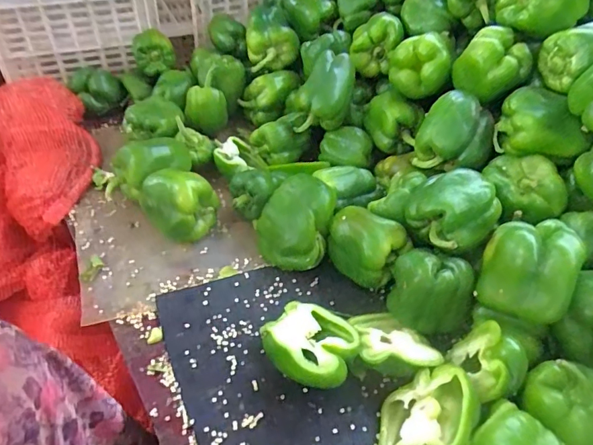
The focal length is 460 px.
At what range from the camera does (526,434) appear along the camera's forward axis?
406mm

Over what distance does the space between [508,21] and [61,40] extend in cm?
76.7

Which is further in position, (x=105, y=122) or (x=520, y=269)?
(x=105, y=122)

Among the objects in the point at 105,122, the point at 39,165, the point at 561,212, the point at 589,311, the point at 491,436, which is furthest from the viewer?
the point at 105,122

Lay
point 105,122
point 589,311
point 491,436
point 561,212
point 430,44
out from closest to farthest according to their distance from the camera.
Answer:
point 491,436, point 589,311, point 561,212, point 430,44, point 105,122

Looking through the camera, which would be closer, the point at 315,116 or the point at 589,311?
the point at 589,311

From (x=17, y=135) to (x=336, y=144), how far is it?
1.715 ft

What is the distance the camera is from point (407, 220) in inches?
22.57

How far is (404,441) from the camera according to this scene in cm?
42.7

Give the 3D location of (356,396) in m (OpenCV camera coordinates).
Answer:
(0.064, 0.186, 0.495)

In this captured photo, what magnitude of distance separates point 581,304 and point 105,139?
791 millimetres

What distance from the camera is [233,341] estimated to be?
21.09 inches

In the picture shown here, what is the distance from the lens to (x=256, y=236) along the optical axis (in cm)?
65.1

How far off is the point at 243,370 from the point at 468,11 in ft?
1.949

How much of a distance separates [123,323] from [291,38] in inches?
22.81

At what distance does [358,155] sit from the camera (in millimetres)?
730

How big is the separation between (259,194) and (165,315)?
0.669 ft

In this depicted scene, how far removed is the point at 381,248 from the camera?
0.550m

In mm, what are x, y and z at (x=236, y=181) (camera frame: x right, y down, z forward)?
(-85, -59, 657)

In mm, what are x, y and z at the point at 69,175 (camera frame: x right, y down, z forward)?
(-358, -75, 730)

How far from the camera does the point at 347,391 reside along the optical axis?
499 mm

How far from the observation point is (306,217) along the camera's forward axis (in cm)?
58.4

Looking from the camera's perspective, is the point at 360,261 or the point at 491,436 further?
the point at 360,261
